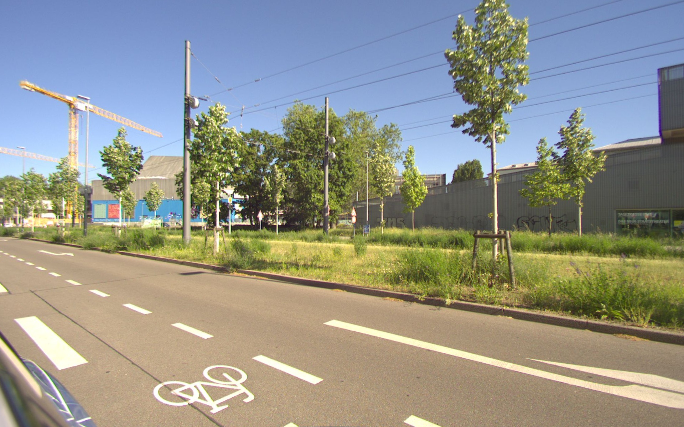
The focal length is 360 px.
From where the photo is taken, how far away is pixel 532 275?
6790 millimetres

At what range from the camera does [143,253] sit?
14288 mm

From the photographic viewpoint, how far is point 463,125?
276 inches

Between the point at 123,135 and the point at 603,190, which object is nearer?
the point at 123,135

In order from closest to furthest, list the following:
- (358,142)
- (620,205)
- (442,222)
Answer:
(620,205) → (442,222) → (358,142)

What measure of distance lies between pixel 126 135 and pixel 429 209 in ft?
104

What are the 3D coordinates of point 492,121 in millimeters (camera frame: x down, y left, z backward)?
(-1742, -3084, -7028)

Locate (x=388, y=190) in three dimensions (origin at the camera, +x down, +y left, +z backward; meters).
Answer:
(-1.30, -3.15, -21.54)

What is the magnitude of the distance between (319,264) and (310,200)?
116ft

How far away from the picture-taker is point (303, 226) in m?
47.7

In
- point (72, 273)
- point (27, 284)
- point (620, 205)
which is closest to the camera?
point (27, 284)

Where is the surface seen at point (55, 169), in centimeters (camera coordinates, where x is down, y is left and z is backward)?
(-308, 2107, -2657)

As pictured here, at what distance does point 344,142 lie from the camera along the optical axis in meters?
48.7

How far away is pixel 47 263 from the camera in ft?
42.3

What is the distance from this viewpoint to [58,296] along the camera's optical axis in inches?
281

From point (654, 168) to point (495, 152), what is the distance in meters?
30.5

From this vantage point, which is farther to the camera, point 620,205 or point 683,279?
point 620,205

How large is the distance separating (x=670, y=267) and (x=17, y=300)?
49.2 feet

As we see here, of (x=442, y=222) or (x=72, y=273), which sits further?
(x=442, y=222)

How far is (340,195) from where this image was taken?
47430 mm

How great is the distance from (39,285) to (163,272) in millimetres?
2778

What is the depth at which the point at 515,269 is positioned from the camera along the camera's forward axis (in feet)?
21.2

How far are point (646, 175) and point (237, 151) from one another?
3202 centimetres
